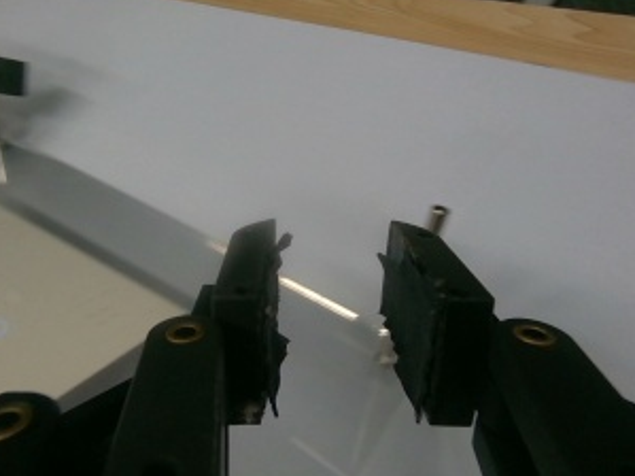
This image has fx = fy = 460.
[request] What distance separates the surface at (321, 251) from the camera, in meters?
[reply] 0.227 m
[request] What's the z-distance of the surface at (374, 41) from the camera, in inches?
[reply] 12.3 in
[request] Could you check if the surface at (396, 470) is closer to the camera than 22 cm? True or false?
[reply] True
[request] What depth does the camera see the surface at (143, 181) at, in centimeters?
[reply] 27.6 cm
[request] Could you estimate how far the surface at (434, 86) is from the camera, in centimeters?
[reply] 27.8 cm
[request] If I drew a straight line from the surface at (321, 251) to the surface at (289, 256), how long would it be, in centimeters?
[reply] 1.6 cm
